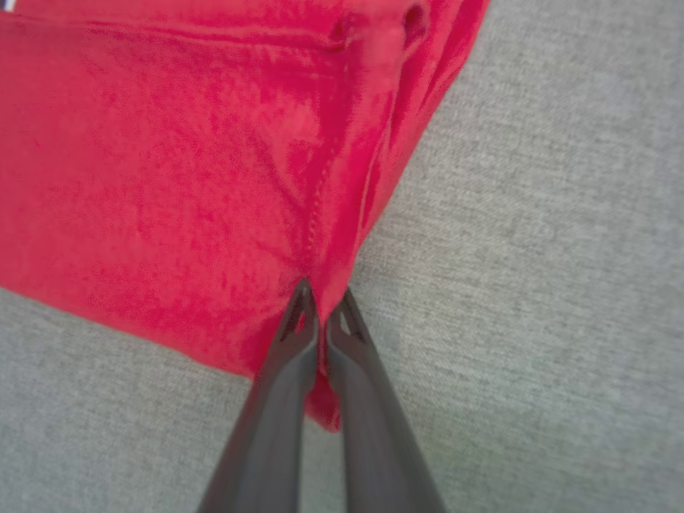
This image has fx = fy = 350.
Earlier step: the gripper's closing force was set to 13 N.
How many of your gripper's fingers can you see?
I can see two of my gripper's fingers.
Estimate the camera's range to the surface at 439,296.
Approximately 101 mm.
Is the camera more than 80 mm away from the surface at 85,314?
yes
What is the depth value of the red hem at 194,186?
Maybe 100 mm.
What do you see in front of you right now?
My gripper's two dark fingers are at the edge of a piece of red fabric with stitched seams, which lies on a grey textured surface.
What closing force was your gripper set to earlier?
It was set to 13 N.
